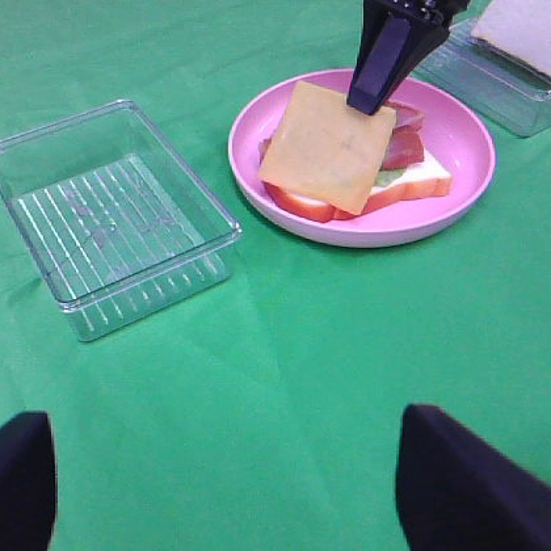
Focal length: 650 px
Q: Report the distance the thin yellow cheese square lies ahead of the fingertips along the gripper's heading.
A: 404 mm.
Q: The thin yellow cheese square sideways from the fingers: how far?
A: Right by 86 mm.
